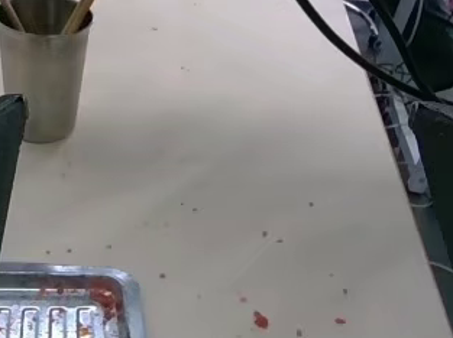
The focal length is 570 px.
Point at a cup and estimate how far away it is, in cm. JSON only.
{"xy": [41, 58], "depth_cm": 34.3}
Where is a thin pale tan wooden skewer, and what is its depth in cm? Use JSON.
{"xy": [83, 7], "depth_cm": 35.4}
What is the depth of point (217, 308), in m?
0.285
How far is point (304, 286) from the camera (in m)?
0.307
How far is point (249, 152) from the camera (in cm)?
40.6
